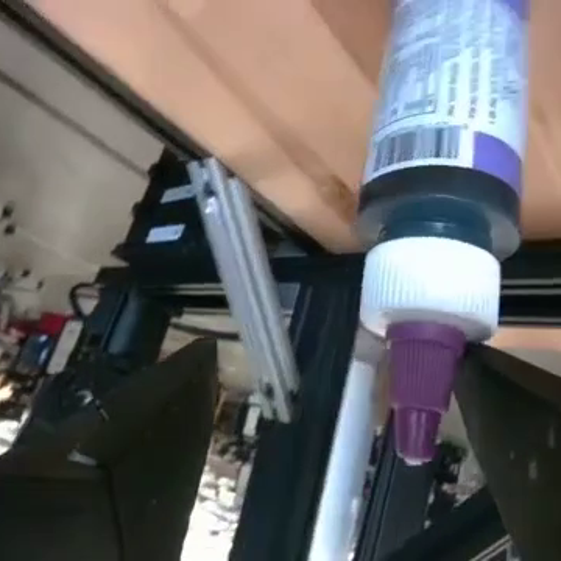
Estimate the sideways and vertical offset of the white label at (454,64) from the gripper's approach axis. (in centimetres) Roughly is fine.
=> Move the gripper 2 centimetres right and 6 centimetres up.
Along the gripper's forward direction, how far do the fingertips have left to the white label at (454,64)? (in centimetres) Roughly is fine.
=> Still 3 centimetres.
